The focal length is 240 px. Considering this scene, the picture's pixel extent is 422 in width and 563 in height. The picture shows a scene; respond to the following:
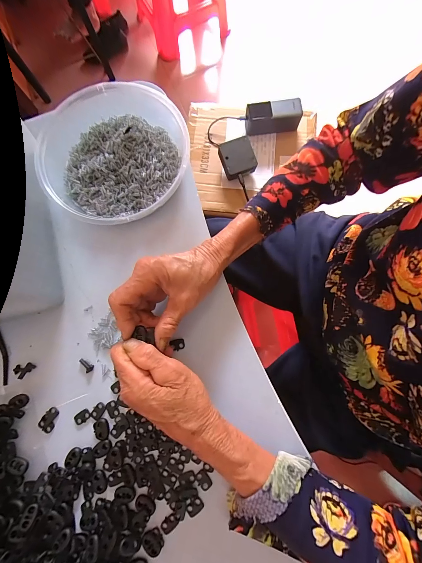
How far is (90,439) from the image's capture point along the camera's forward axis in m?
0.273

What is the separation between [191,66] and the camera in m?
1.358

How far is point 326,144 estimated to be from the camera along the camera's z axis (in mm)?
287

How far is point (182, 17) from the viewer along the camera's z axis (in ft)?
3.726

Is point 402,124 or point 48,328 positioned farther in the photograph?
point 48,328

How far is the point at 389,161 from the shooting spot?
0.839ft

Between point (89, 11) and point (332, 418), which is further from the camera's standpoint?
point (89, 11)

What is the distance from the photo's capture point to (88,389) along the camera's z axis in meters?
0.287

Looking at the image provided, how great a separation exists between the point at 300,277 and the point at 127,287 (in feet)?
1.021

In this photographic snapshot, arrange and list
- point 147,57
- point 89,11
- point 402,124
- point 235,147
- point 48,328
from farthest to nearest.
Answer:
point 147,57, point 89,11, point 235,147, point 48,328, point 402,124

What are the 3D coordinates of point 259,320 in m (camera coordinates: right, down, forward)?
(0.219, 0.174, 1.093)

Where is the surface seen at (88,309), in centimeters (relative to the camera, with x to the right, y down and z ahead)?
(-15.5, 3.5, 30.6)

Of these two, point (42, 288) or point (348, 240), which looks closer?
point (42, 288)

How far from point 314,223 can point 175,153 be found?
278mm

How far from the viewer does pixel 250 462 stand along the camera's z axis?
0.701 ft

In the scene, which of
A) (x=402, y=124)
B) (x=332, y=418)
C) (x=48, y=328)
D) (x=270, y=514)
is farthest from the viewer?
(x=332, y=418)

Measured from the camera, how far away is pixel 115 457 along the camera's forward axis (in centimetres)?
26.4

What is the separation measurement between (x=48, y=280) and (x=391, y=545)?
426 mm

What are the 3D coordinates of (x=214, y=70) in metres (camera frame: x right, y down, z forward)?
(0.020, -1.153, 1.327)

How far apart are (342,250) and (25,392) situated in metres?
0.468

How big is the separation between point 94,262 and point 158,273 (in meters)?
0.137

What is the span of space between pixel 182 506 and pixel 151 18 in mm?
1789

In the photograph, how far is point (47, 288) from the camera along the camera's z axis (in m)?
0.308
